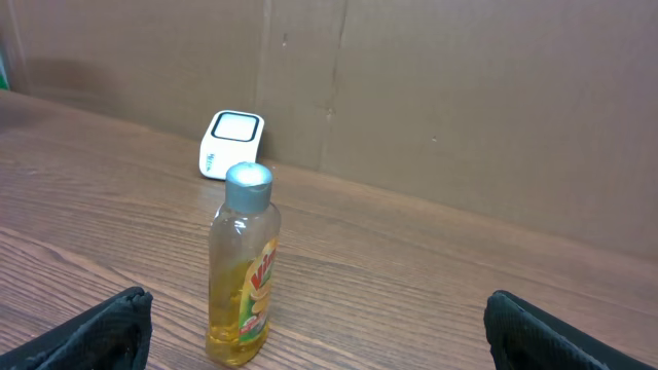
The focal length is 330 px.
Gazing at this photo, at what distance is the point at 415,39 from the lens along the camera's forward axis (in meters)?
0.531

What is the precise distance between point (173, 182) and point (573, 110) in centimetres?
63.3

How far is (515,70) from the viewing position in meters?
0.511

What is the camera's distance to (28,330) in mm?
268

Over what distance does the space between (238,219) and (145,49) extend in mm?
622

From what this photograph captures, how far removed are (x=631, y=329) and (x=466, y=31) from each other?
44.8cm

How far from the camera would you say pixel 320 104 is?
613 mm

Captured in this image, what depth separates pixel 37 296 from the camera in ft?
0.976

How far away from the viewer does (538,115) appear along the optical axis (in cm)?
52.5

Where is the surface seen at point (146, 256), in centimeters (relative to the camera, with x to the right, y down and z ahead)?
(-19.8, 8.0, 36.6)

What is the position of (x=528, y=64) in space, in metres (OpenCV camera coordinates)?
(0.309, -0.182, 0.503)

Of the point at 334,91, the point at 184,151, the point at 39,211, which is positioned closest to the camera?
the point at 39,211

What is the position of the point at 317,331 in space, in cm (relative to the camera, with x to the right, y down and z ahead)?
(-0.8, 14.0, 31.4)

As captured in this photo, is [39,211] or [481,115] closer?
[39,211]

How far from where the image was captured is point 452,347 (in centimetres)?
32.4

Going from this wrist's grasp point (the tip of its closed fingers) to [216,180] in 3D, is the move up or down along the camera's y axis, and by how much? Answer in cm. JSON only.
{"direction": "up", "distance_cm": 4.0}

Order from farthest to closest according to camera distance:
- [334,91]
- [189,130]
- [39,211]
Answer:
[189,130]
[334,91]
[39,211]

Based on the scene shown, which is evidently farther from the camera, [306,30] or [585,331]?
[306,30]

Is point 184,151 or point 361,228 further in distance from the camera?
point 184,151

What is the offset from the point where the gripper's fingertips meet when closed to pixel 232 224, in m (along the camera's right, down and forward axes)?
(-0.062, -0.007, 0.128)

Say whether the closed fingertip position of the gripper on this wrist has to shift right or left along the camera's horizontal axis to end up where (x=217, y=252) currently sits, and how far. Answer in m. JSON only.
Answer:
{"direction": "left", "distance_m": 0.074}

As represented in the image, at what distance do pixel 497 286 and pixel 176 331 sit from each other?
375 mm

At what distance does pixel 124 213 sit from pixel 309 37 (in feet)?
1.311

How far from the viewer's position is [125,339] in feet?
0.273

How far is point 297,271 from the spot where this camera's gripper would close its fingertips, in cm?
30.1

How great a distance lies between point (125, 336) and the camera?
0.083 metres

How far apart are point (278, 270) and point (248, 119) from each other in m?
0.317
